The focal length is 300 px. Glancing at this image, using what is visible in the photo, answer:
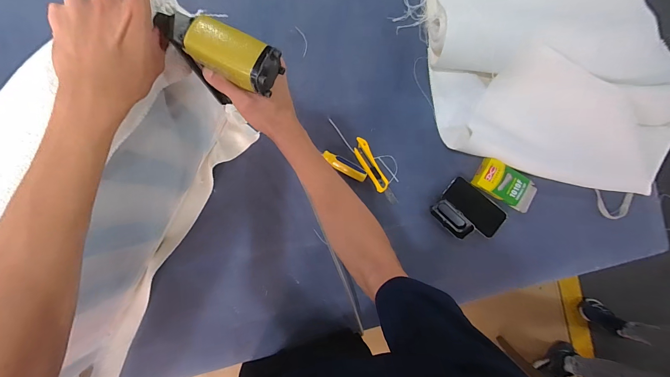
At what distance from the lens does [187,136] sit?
1.752ft

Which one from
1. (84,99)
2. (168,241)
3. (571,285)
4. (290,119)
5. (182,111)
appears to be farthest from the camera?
(571,285)

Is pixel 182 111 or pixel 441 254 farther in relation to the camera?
pixel 441 254

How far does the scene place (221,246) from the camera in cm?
69.1

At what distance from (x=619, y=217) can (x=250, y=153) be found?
901mm

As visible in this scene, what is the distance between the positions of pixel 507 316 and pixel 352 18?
169.5cm

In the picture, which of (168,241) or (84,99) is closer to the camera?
(84,99)

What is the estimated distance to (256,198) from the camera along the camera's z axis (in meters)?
0.70

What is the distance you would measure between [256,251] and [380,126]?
0.42 metres

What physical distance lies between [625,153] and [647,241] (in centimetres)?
21.6

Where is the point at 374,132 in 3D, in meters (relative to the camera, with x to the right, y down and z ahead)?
(0.096, -0.134, 0.724)

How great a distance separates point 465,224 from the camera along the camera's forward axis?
717 millimetres

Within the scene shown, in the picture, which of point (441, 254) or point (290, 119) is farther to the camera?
point (441, 254)

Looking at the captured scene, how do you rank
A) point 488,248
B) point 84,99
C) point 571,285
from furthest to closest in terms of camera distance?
point 571,285, point 488,248, point 84,99

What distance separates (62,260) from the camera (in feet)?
0.77

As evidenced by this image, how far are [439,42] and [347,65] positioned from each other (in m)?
0.21

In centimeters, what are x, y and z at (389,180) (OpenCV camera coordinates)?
(13.2, -1.9, 72.6)

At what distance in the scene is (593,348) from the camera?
142.2 centimetres

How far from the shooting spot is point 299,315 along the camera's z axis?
0.70 meters

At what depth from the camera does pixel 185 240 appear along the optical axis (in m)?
0.67

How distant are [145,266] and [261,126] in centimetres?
48.4

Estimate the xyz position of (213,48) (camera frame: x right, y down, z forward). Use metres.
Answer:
(-0.124, -0.143, 0.309)

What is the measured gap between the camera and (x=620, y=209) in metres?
0.73
